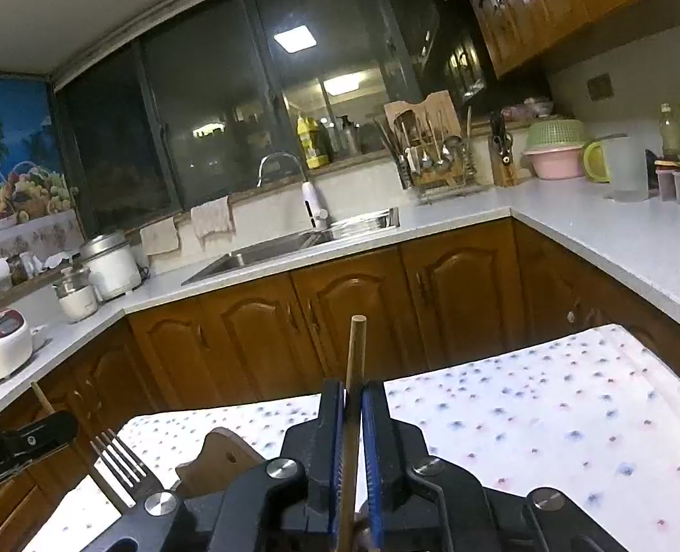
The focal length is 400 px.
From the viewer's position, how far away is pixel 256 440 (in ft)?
1.485

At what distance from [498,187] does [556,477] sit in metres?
1.396

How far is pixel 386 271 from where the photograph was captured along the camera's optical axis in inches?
46.88

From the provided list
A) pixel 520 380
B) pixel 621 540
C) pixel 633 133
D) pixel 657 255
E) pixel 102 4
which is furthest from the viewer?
pixel 102 4

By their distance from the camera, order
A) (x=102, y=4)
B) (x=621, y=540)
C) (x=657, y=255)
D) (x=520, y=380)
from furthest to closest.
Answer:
1. (x=102, y=4)
2. (x=657, y=255)
3. (x=520, y=380)
4. (x=621, y=540)

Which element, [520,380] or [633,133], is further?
[633,133]

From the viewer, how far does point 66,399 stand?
97.8cm

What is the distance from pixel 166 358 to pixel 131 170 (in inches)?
46.42

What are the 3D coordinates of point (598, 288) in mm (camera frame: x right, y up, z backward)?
(460, -19, -595)

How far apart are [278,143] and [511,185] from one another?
1064 mm

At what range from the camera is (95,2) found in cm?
131.6

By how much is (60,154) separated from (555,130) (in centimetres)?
255.8

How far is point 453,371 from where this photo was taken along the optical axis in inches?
18.98

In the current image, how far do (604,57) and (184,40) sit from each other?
1.948 m

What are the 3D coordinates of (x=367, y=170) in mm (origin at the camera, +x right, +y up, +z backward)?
(114, 440, -1611)

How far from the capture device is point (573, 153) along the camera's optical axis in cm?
119.1

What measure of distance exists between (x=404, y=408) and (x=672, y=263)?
0.449 m

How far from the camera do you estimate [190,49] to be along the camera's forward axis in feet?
5.672

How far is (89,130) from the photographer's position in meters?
1.898

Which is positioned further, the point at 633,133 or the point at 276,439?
the point at 633,133

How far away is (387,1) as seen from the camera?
1.550m

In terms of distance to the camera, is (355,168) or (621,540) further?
(355,168)

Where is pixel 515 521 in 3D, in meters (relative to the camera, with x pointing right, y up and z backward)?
(0.033, -0.047, -0.059)
